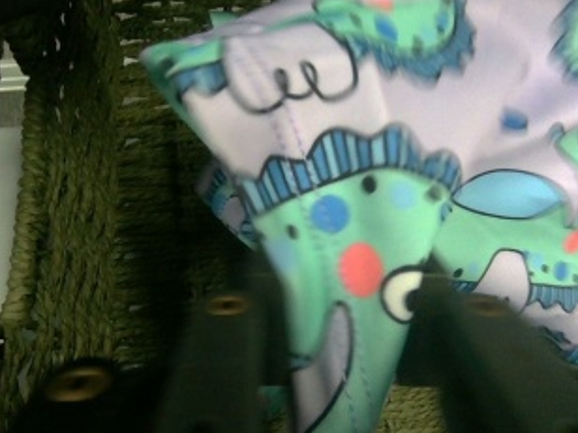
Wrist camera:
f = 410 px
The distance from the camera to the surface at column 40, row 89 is 0.136 m.
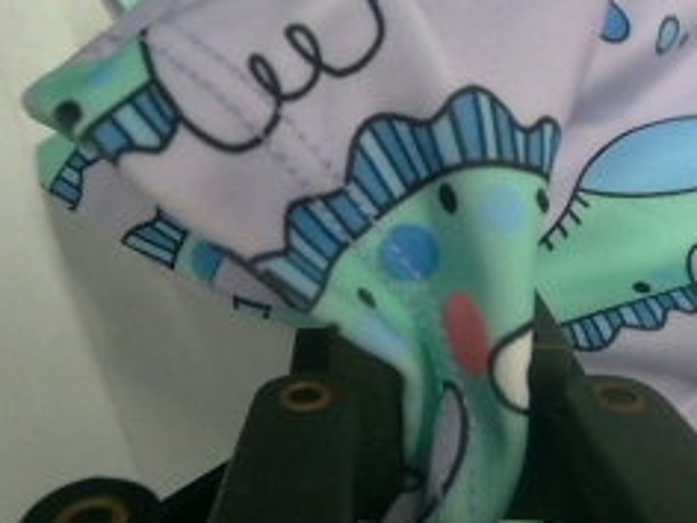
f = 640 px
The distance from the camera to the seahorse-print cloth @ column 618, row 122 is 0.106 m.
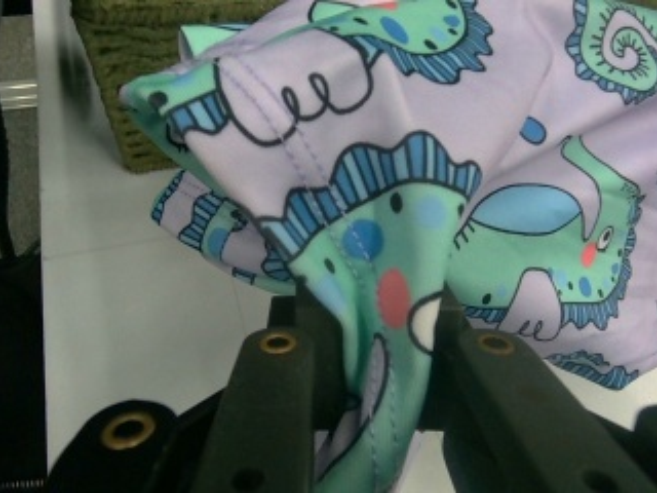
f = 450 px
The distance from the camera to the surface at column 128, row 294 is 0.260 m.
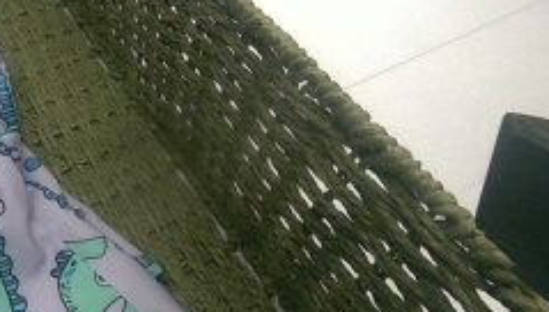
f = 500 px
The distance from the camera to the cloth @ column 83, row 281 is 0.193 m.
